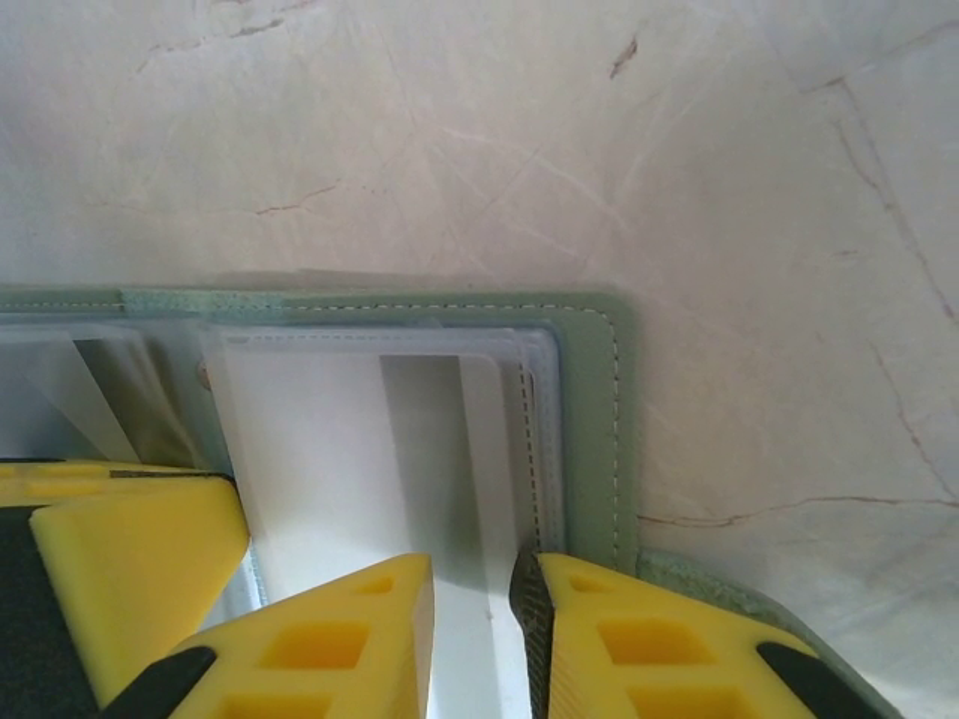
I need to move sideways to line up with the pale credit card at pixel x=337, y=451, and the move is 2.6 cm left.
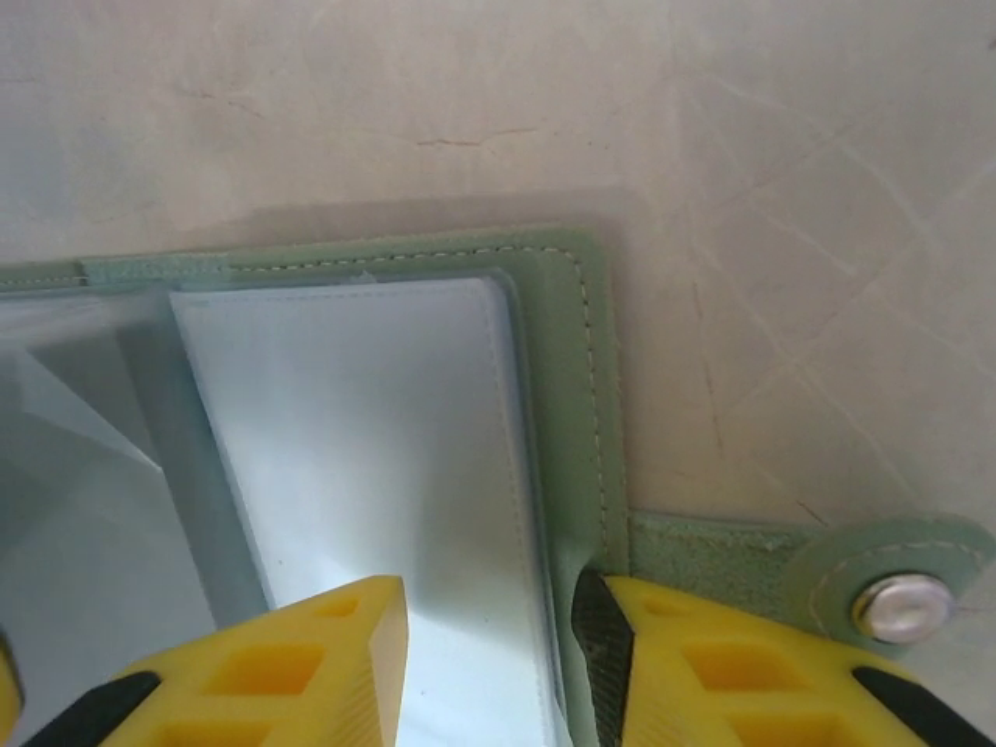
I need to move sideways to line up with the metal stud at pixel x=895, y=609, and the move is 5.1 cm right.
